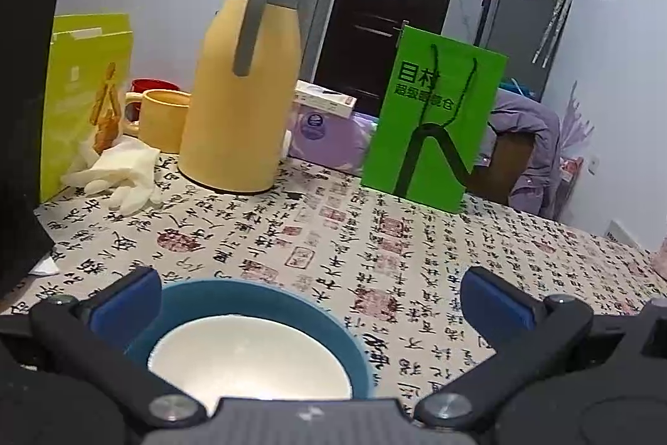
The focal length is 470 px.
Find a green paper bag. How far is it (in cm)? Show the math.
Position in the image: (445, 81)
Edges: (382, 105), (482, 135)
Size in pixels = sqrt((482 - 382)^2 + (135 - 105)^2) = 104 px
True size ≈ 17.3 cm
Depth = focal length * true size / size in pixels = 470 * 17.3 / 104 = 78.2 cm
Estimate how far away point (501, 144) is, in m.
1.39
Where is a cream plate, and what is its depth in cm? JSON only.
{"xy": [218, 356], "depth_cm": 26.5}
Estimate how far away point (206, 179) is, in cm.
62.1
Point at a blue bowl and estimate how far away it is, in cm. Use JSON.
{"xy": [194, 300], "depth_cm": 30.2}
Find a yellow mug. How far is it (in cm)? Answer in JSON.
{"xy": [159, 127], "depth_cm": 69.4}
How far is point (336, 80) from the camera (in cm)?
516.2
